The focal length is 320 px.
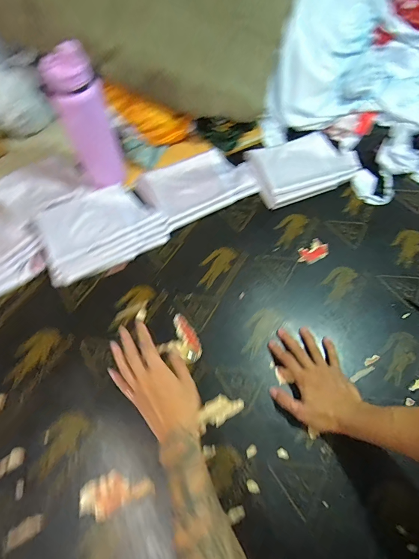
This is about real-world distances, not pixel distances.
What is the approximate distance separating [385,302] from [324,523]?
0.408 meters

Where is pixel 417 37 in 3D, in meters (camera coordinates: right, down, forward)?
(0.486, -0.566, 0.751)

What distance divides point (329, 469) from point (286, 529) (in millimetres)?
108

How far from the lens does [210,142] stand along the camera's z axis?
2.795ft

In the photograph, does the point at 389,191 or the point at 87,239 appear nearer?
the point at 87,239

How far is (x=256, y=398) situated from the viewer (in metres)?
0.559

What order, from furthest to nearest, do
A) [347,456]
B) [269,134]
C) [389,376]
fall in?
[269,134]
[389,376]
[347,456]

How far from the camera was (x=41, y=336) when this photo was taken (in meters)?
0.624

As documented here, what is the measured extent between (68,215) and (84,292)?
190mm

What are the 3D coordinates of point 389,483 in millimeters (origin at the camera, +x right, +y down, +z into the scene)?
(281, 319, 501)

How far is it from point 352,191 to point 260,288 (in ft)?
1.204

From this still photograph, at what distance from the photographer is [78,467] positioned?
1.680 ft

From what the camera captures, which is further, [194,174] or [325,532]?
[194,174]

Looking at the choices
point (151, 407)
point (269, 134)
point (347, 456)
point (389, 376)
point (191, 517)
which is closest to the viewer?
point (191, 517)

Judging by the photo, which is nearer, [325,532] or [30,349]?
[325,532]

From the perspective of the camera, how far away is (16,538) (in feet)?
1.531

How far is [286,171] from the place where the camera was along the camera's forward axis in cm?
79.6

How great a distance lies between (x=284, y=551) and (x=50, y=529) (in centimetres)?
34.4

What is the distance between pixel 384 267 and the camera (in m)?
0.699

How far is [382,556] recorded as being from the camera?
455mm

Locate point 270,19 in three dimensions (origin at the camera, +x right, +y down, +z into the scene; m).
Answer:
(0.139, -0.591, 0.730)

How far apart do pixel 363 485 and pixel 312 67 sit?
87.6cm

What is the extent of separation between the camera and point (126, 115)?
30.29 inches
